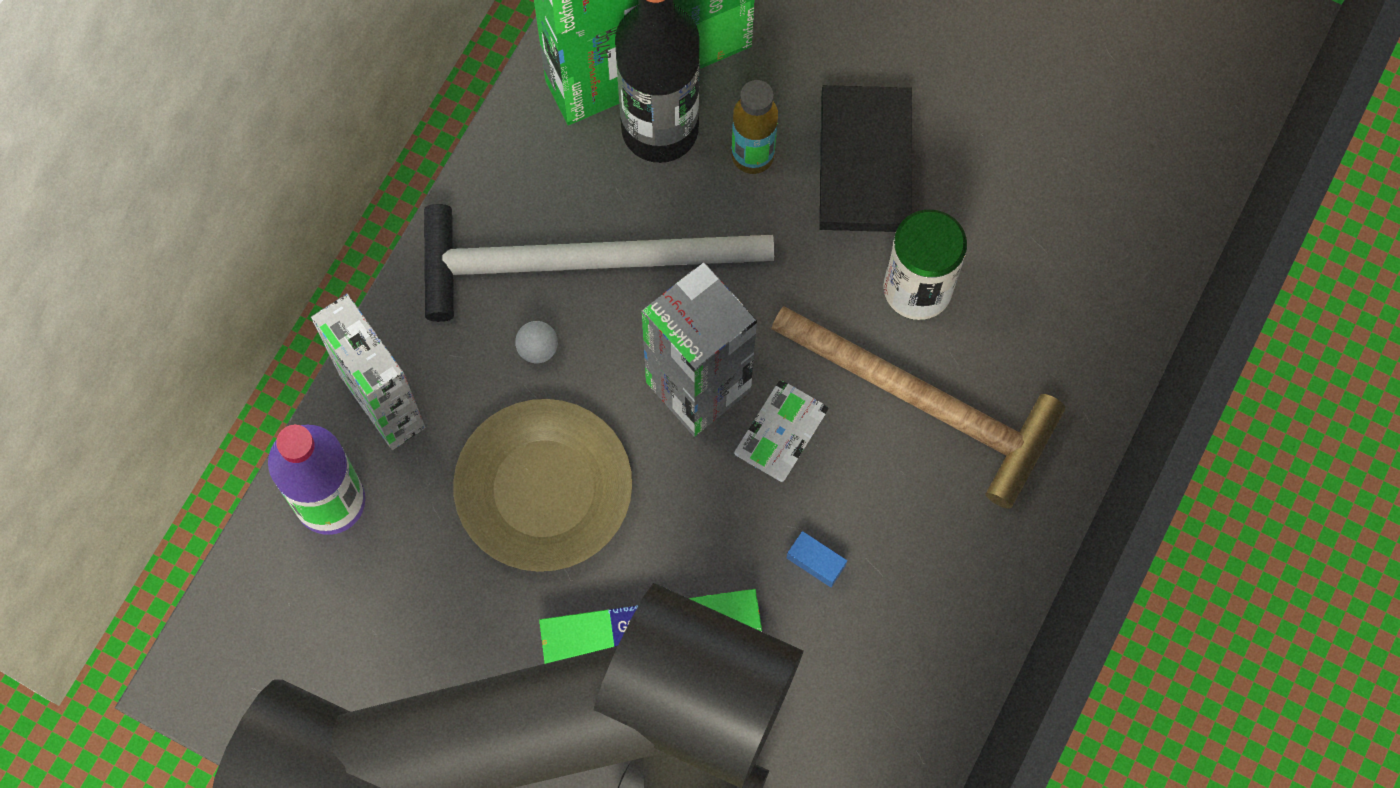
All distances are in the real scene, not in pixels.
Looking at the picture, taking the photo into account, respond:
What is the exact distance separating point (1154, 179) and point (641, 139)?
1.642ft

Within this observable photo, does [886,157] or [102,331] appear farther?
[102,331]

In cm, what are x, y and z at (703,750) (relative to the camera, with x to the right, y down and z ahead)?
(0.2, 22.5, 136.7)

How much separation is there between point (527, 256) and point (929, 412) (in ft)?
1.334

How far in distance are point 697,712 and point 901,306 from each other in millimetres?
764

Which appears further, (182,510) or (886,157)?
(182,510)

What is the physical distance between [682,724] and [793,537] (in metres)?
0.649

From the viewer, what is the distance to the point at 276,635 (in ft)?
6.464

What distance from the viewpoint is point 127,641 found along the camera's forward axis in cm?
281.0

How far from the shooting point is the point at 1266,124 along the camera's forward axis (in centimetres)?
212.9

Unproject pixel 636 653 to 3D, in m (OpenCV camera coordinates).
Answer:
(-0.040, 0.163, 1.364)

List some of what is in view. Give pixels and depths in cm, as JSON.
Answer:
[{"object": "hammer", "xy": [938, 404], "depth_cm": 201.4}, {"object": "box", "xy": [865, 158], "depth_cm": 209.2}]

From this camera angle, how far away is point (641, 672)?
1.362 m

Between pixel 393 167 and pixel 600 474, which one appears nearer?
pixel 600 474

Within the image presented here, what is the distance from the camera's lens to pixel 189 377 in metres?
2.674

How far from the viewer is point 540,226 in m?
2.093

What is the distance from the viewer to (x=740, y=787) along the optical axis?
138.5 cm

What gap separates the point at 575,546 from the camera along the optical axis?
1.984 metres
